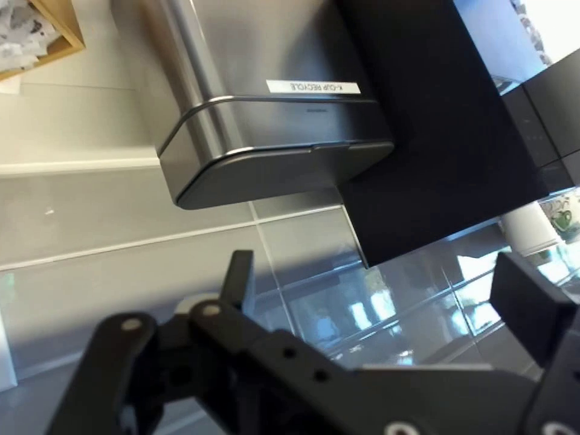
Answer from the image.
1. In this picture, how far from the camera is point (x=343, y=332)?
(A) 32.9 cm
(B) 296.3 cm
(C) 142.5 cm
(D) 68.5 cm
(D)
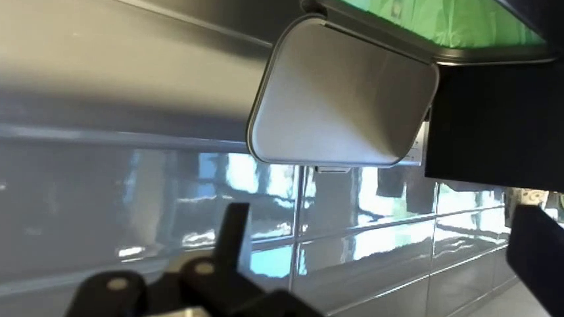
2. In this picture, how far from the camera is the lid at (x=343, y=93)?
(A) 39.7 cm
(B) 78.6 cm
(A)
